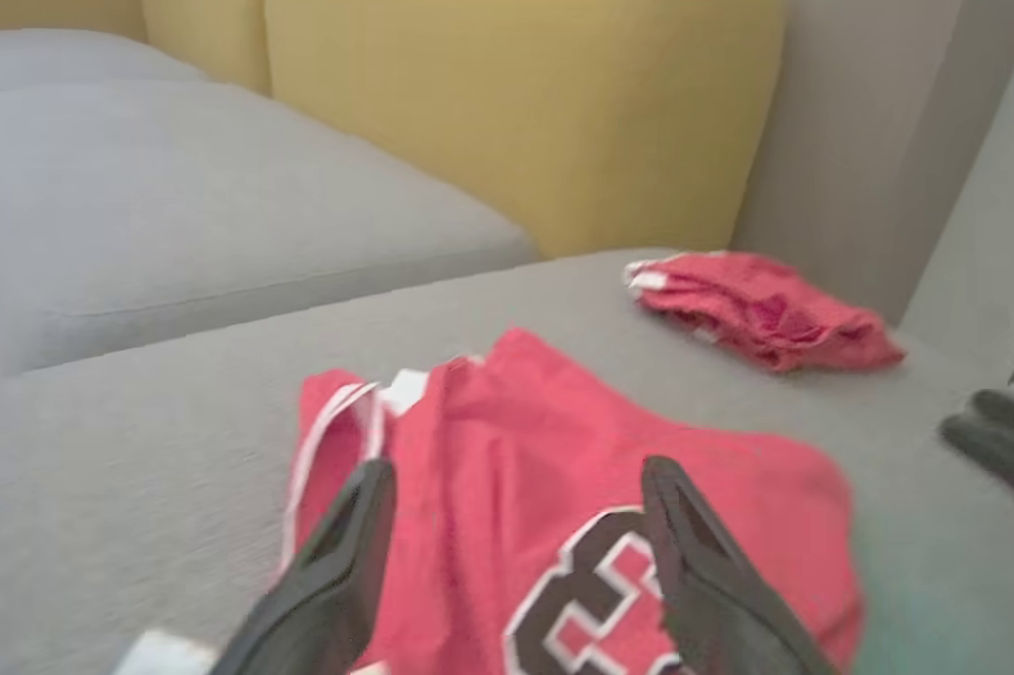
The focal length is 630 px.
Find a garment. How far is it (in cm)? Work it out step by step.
Pixel: (728, 294)
Edges: (652, 260), (885, 366)
Size in pixels = √((885 - 652)² + (366 - 260)²) = 256 px
Actual size ≈ 19.1 cm
Depth = focal length × actual size / size in pixels = 630 × 19.1 / 256 = 47.0 cm
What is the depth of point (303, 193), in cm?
72.0
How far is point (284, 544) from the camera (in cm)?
24.6
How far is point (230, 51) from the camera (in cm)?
155.4
